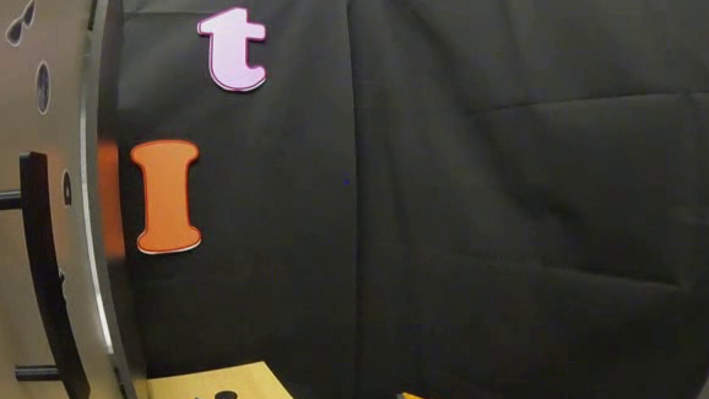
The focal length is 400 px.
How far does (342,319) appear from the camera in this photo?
44.34 inches

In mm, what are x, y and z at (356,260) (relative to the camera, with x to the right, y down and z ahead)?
(8, 205, 1149)

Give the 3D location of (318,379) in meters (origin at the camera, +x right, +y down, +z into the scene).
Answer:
(-0.096, 0.631, 1.094)

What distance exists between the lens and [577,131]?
64.3 centimetres

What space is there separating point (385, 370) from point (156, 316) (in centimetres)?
68.9

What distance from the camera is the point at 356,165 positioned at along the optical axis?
1.16 m

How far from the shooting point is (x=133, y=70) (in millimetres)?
803

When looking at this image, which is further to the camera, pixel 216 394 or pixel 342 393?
pixel 342 393

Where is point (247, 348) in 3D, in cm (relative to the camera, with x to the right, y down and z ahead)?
(-29.1, 47.1, 99.4)

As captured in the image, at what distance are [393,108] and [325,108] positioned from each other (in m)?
0.19

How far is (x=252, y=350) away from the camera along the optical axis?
3.282 ft

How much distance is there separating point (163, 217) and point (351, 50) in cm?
78.2

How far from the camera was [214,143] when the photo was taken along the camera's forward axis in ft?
3.12

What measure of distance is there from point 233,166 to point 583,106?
0.83 m

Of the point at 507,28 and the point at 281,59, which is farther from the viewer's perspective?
the point at 281,59

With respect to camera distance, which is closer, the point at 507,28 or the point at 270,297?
the point at 507,28

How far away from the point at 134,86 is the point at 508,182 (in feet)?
2.92

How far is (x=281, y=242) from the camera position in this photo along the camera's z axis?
1.04 m

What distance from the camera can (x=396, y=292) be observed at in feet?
3.48

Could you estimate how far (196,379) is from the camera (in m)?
0.86

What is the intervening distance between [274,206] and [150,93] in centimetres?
46.8
